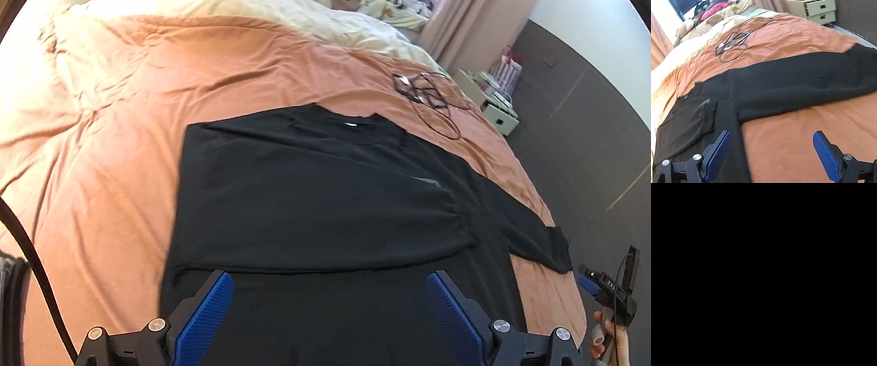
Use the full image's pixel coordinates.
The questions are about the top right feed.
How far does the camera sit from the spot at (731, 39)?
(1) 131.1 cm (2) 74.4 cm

(2) 74.4 cm

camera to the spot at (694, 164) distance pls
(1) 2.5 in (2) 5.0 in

(1) 2.5 in

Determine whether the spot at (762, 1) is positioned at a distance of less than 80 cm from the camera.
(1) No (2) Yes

(1) No

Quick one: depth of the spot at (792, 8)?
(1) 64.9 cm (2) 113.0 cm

(2) 113.0 cm

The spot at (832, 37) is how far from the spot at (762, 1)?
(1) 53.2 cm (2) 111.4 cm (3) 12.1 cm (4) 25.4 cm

(2) 111.4 cm

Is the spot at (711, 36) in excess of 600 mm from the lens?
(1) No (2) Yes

(2) Yes

